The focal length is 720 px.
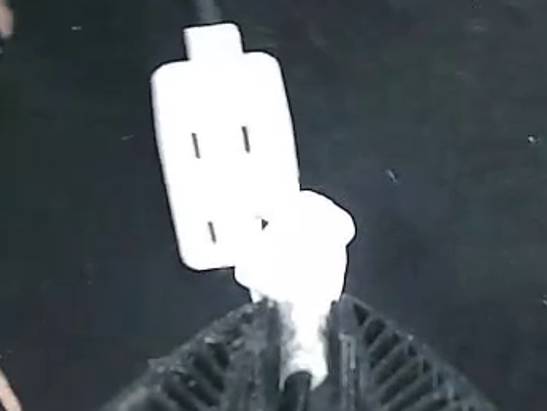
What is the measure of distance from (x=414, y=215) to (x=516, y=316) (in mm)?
40

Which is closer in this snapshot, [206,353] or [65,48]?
[206,353]

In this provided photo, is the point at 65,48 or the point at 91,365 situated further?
the point at 91,365

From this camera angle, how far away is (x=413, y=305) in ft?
0.626

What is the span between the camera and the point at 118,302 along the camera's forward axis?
0.197 meters

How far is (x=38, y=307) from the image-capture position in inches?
7.85

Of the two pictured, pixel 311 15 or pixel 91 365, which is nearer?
pixel 311 15

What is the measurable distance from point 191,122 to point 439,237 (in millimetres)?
70

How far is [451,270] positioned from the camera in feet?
0.615

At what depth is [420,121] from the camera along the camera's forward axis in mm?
178

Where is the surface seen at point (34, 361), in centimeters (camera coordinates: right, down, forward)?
(-6.5, 4.3, 20.4)

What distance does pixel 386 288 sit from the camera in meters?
0.190

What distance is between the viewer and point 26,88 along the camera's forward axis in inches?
7.24

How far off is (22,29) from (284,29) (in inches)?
2.45

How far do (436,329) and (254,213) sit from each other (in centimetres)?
6.3

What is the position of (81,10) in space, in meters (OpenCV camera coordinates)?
(-0.045, -0.046, 0.178)

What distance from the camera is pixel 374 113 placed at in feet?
0.585
